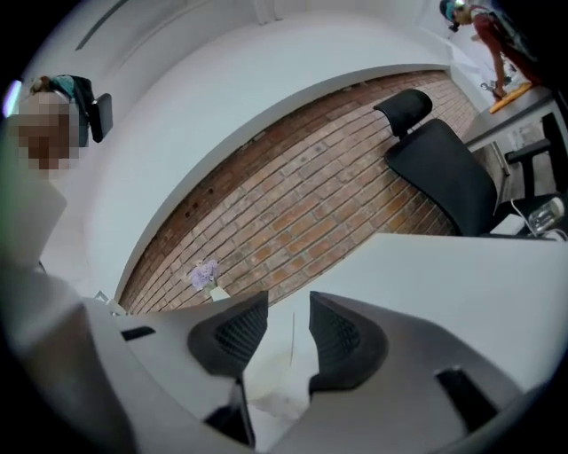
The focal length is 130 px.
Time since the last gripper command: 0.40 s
What's the depth of the surface at 168,187 in this frame? A rough figure will do. Tell me briefly. The depth is 51 cm.
Is the surface at 251,165 out past 140 cm from the camera? no
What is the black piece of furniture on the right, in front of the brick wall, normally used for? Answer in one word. Sitting
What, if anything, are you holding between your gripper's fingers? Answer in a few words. Nothing clearly visible
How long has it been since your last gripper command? It has been 0.40 s since the last gripper command.
What's the distance to the spot at 292,331 from the camera position? A rough figure will do. Tell me briefly. It's 32 cm away.
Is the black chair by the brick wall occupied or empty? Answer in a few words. It is empty
Estimate the distance from the camera to the surface at 366,266. A rough figure will do. Tell me briefly. Somewhere near 37 cm.
